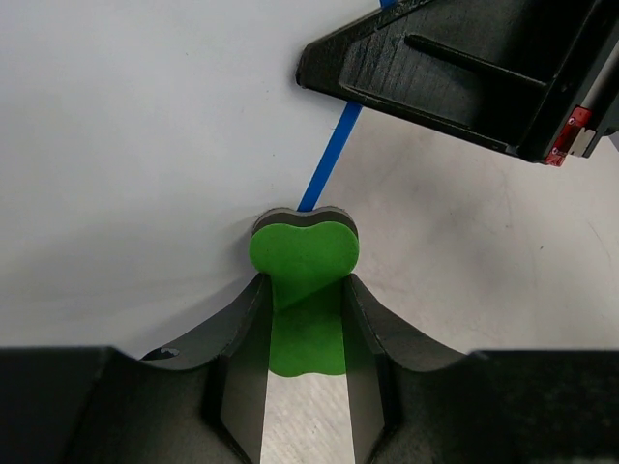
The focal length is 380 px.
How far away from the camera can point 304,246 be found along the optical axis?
0.132 metres

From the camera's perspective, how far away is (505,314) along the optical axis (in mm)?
310

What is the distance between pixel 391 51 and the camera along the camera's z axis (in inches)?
4.52

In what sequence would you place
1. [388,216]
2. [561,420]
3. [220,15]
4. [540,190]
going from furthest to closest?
[540,190]
[388,216]
[220,15]
[561,420]

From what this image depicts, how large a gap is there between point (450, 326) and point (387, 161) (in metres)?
0.134

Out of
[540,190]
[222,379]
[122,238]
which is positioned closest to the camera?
[222,379]

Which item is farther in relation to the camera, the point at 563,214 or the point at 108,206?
the point at 563,214

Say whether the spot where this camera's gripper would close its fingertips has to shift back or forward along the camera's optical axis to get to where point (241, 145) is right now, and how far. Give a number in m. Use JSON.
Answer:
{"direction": "back", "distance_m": 0.023}

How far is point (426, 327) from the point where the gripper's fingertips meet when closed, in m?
0.160

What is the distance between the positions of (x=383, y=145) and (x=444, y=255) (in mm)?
99

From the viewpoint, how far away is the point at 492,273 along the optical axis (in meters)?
0.315

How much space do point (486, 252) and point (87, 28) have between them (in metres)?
0.306

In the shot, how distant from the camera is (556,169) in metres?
0.384

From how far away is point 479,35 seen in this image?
0.380 ft

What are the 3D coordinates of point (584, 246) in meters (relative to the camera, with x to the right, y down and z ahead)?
(0.273, 0.008, 0.374)

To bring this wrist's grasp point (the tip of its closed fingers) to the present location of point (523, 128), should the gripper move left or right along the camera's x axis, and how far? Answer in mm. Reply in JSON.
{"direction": "right", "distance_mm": 75}

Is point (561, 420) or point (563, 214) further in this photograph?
point (563, 214)

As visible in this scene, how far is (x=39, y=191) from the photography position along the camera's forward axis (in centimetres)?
12.1

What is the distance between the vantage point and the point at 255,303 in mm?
109

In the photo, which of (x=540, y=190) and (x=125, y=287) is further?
(x=540, y=190)

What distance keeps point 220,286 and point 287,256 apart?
0.104 ft

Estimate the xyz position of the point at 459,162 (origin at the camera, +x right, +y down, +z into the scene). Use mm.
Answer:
(129, -65, 328)

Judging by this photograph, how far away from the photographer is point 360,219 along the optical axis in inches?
10.77

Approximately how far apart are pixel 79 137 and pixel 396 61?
10.1cm

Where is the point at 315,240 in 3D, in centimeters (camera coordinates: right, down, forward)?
(0.2, 0.1, 13.2)

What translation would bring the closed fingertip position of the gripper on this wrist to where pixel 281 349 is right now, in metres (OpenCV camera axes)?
(-0.010, 0.027, 0.002)

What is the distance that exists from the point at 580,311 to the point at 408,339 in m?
0.354
